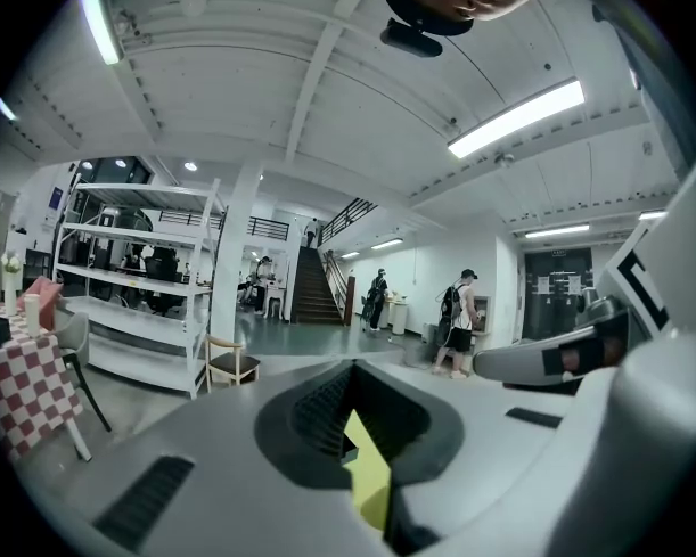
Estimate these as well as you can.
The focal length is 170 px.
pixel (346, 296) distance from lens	14.0 ft
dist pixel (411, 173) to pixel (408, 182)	0.7 ft
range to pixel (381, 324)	14.2 ft
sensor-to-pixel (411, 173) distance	6.7 ft
